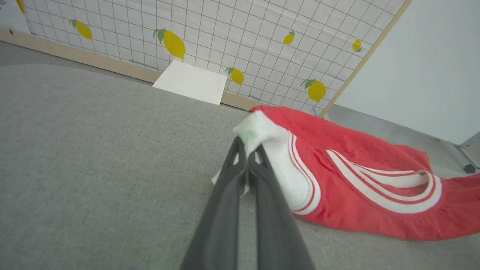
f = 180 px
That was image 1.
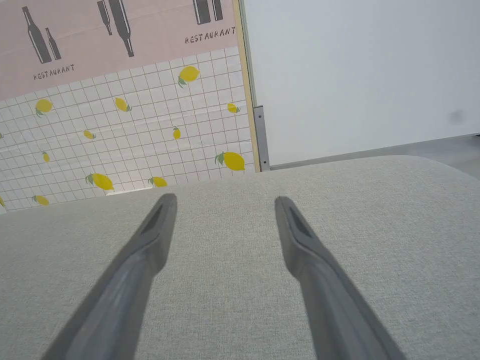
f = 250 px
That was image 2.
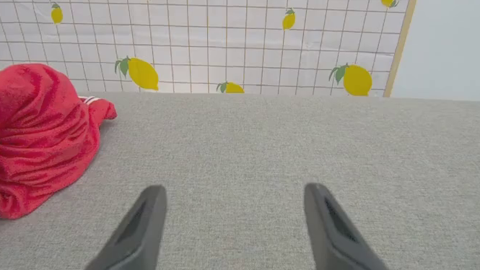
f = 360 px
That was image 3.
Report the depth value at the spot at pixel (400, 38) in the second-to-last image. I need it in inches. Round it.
Looks like 40 in.
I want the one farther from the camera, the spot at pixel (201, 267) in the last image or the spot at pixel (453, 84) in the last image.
My answer is the spot at pixel (453, 84) in the last image.
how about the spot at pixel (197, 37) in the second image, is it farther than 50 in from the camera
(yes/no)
no
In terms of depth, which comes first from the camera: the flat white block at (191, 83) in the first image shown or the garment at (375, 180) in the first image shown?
Pretty sure it's the garment.
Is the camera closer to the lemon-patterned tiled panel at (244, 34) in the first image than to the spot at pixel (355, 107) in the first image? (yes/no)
yes
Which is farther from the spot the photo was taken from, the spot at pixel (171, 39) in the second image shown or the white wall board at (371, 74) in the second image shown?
The white wall board at (371, 74) in the second image shown is further.
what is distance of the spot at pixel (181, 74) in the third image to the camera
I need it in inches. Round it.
Approximately 39 in.
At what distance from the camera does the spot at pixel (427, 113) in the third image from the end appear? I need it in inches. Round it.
That's 40 in.
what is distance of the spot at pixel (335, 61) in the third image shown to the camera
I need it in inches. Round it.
I'd estimate 38 in.
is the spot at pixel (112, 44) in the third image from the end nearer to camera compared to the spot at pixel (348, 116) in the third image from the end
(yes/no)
yes
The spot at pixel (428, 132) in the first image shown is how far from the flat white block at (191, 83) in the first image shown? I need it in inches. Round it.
The distance is about 58 in.
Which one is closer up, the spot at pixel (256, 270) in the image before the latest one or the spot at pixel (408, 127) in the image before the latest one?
the spot at pixel (256, 270) in the image before the latest one
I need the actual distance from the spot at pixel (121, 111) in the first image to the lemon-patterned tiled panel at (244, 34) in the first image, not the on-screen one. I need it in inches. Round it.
Looks like 21 in.
